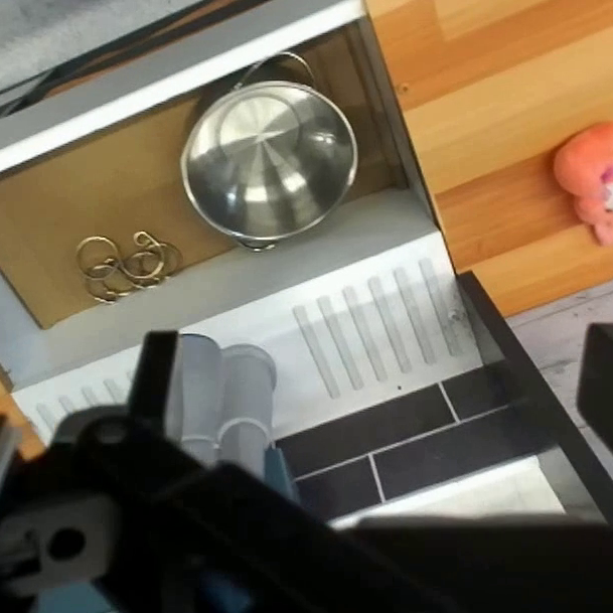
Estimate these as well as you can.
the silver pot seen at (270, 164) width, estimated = 118 mm.
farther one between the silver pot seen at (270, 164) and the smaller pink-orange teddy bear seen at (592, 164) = The silver pot.
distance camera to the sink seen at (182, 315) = 531 mm.
